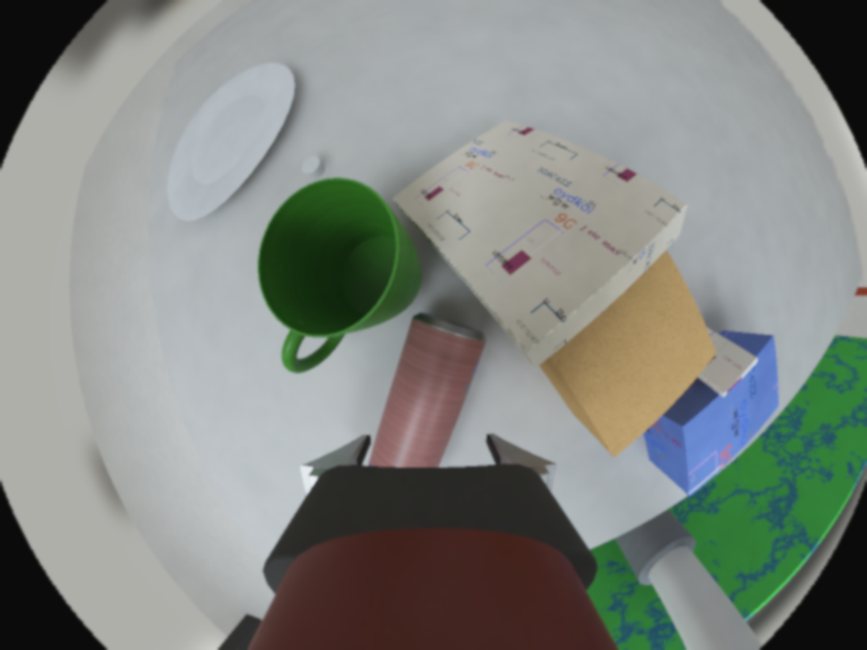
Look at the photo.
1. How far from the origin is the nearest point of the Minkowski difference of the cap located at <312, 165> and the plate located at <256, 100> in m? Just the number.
0.057
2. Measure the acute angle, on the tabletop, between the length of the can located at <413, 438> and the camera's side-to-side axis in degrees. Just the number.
72
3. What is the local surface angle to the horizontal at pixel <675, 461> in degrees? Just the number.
90
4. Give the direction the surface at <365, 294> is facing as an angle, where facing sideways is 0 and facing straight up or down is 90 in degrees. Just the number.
90
